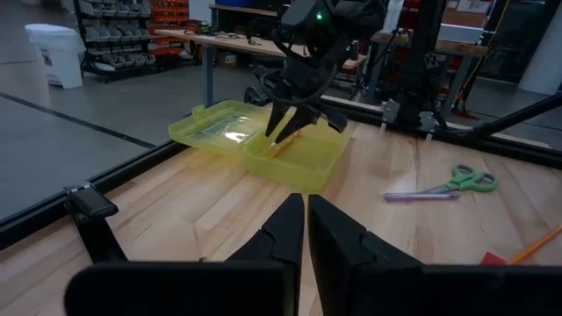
(1) how far till the fingertips are even with the orange pencil at (531, 249)
Tell me briefly.
Solution: Around 8.0 inches to go.
(2) Give the vertical distance between the gripper's pointing direction and the orange pencil at (531, 249) in the hand-mounted camera view. Answer in a sentence.
Solution: That's 6.8 inches down, gripper frame.
(3) Side offset from my fingertips to the orange pencil at (531, 249)? Reply in plain English.
Solution: 12.1 inches right to line up with the orange pencil at (531, 249).
